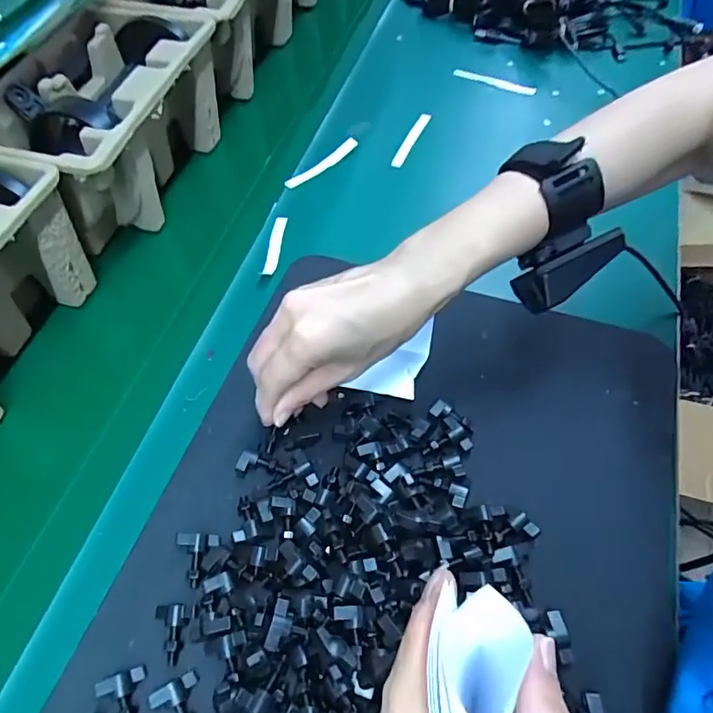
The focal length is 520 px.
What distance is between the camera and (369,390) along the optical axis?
0.367 m

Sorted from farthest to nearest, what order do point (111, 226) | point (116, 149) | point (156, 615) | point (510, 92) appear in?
1. point (510, 92)
2. point (111, 226)
3. point (116, 149)
4. point (156, 615)

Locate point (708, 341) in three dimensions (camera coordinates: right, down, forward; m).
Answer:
(0.686, -0.020, 1.105)

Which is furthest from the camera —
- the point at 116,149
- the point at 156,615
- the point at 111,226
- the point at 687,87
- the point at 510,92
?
the point at 510,92

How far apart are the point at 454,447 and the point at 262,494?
0.426 ft

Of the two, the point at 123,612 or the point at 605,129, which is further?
the point at 605,129

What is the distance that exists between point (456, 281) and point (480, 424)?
11.1cm

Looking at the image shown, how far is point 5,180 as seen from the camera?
1.205 ft

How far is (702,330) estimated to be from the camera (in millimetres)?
1118

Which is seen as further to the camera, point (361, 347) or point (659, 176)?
point (659, 176)

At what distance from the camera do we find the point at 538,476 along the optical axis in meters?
0.351

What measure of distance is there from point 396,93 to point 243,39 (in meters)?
0.166

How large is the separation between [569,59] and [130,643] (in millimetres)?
706

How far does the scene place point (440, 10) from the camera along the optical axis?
68.8cm

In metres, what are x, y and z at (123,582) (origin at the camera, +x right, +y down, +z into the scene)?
(-0.142, 0.138, 0.292)

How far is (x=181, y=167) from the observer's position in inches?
21.56

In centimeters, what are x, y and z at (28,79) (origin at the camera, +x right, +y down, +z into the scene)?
(-28.6, -23.8, 44.9)

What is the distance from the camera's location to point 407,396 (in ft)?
1.200

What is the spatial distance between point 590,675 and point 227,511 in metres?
0.226

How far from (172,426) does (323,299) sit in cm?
15.4

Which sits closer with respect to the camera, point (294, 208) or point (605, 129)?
point (605, 129)

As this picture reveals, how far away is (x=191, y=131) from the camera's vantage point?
529 mm

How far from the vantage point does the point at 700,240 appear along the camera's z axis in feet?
4.156
